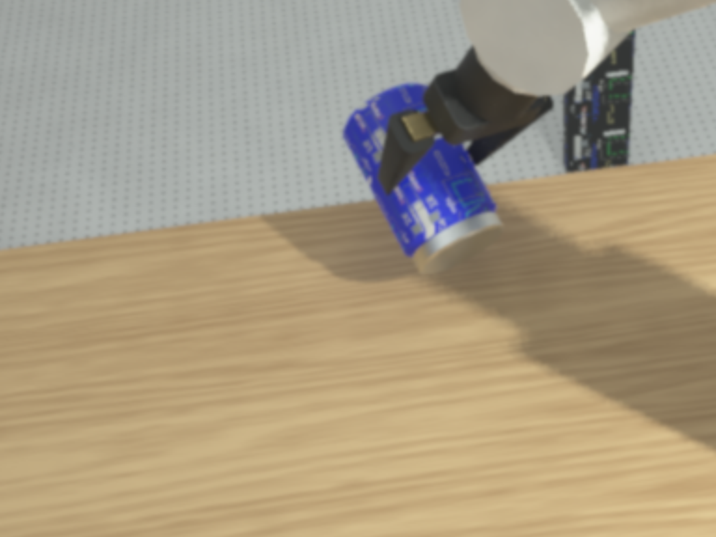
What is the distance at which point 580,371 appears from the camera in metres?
1.02

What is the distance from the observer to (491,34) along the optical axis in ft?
2.75

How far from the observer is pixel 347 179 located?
8.487 ft

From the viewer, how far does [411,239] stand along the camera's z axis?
1030mm

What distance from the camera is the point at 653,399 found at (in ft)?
3.27

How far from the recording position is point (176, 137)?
2.73 meters

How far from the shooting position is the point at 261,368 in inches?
41.90
